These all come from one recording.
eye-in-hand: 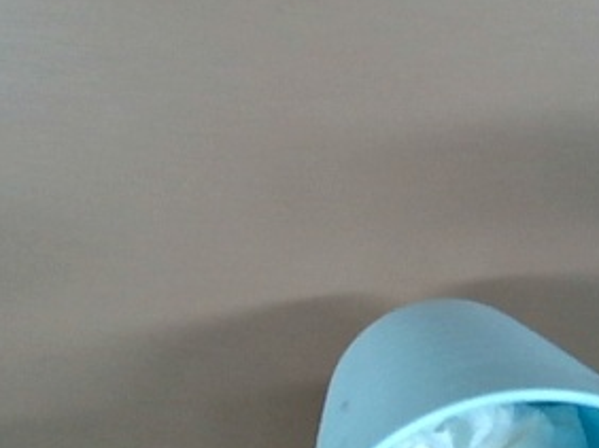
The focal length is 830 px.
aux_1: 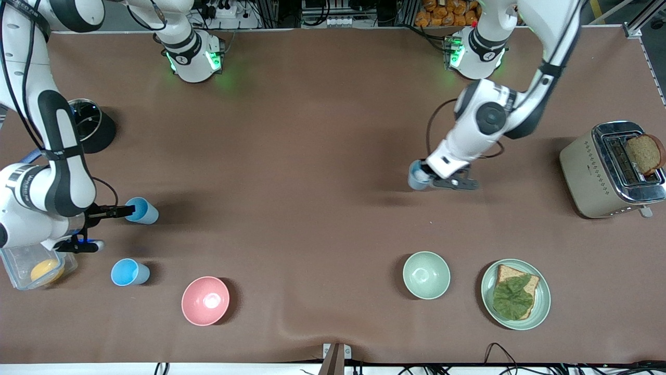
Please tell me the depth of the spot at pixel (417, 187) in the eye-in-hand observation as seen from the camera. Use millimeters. 235 mm from the camera.
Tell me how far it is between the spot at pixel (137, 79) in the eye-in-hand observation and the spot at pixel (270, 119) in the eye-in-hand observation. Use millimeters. Just about 38 mm.
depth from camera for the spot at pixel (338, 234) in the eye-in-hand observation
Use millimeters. Looks like 237 mm.
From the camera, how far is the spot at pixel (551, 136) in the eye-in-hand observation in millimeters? The depth is 233 mm.
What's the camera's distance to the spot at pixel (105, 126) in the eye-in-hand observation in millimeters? Around 232 mm.
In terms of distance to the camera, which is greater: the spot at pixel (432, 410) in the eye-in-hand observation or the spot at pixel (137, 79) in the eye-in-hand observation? It would be the spot at pixel (137, 79) in the eye-in-hand observation.
